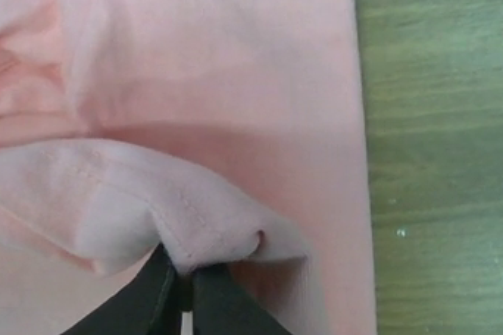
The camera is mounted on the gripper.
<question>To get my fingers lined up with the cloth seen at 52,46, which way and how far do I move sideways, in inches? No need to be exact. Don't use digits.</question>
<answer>left two inches</answer>
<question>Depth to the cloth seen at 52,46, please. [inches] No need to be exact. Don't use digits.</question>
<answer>eight inches</answer>
